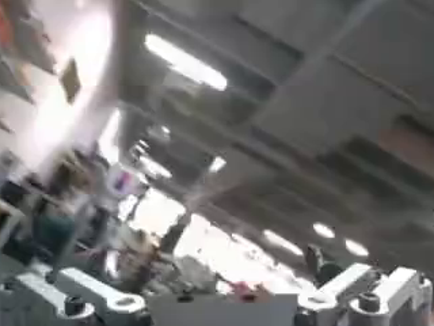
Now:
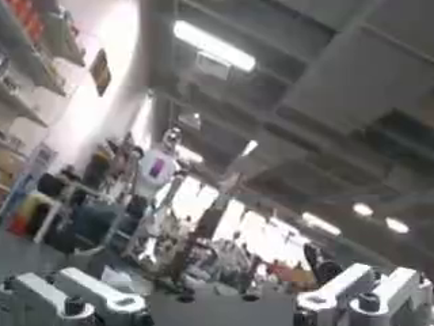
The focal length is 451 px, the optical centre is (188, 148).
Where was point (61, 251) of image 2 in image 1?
[19, 261]
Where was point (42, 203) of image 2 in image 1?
[2, 210]
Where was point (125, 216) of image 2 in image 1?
[87, 228]
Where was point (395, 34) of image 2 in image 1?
[360, 63]
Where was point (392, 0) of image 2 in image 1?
[359, 31]
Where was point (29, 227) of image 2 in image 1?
out of view
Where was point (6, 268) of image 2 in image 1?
out of view
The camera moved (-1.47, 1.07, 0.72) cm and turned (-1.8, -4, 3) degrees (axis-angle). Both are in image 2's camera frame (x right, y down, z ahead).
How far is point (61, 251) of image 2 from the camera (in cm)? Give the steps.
In image 1: (19, 261)
Lens distortion: small
Without the rotation = (19, 261) rotated by (1.8, 4, -3) degrees = (61, 251)
Shift in x = 61 - 61 = 0 px, too small to triangulate
Depth ≈ 550.5 cm
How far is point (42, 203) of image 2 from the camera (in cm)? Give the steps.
In image 1: (2, 210)
Lens distortion: small
Without the rotation = (2, 210) rotated by (1.8, 4, -3) degrees = (42, 203)
Shift in x = 42 - 42 = 0 px, too small to triangulate
Depth ≈ 541.2 cm
